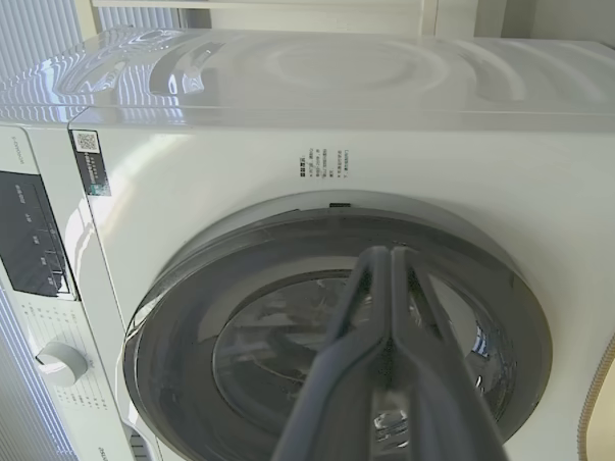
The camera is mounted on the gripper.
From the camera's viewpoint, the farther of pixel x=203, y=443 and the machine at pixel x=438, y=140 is pixel x=203, y=443.
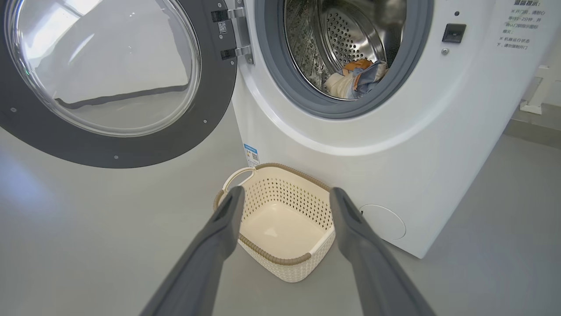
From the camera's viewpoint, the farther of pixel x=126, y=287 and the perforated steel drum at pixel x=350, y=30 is the perforated steel drum at pixel x=350, y=30.
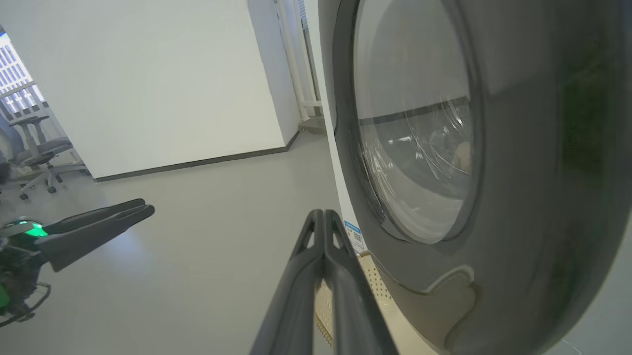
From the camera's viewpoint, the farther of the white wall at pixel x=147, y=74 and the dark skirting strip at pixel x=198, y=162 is the dark skirting strip.
